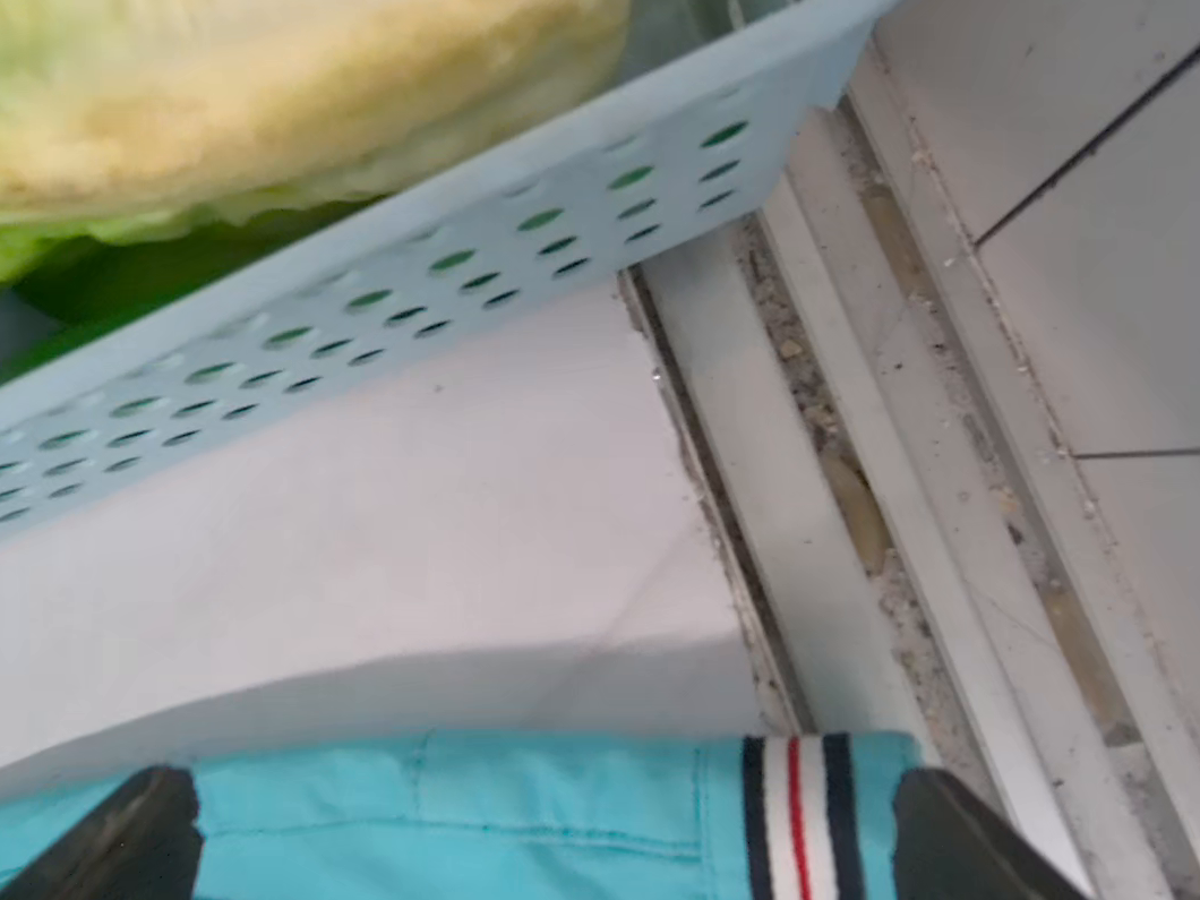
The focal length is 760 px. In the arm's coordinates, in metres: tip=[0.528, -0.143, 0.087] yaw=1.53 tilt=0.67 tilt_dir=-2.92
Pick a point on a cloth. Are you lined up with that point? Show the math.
Cloth: pixel (448, 892)
Going straight down, the gripper lands at: (617, 695)
Gap right in the image ≈ -0.033 m
Gap up in the image ≈ -0.034 m
Image right, in the arm's axes = (cos(yaw), sin(yaw)) = (cos(1.53), sin(1.53)) = (0.041, 0.999)
Image up, in the arm's axes = (-sin(yaw), cos(yaw)) = (-0.999, 0.041)
Move = gap right × image right + gap up × image up = -0.033 × (0.041, 0.999) + (-0.034) × (-0.999, 0.041) = (0.033, -0.034) m
New position = tip + move = (0.528, -0.143) + (0.033, -0.034) = (0.561, -0.177) m
Distance to move = √(0.033² + (-0.034)²) = 0.047 m
Lined up (within 0.02 m)? 0.047 ≥ 0.02, so no
